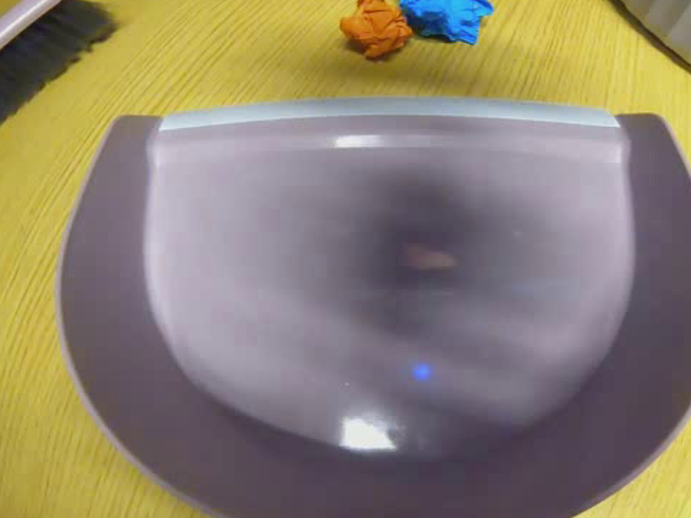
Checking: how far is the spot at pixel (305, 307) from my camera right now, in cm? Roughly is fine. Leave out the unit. 15
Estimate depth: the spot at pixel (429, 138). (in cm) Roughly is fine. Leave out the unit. 16
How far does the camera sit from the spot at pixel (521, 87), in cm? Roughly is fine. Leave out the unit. 18
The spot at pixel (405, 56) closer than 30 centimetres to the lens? Yes
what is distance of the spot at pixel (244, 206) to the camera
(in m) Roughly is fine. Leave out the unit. 0.16
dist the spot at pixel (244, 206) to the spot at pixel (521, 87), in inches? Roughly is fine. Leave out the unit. 5
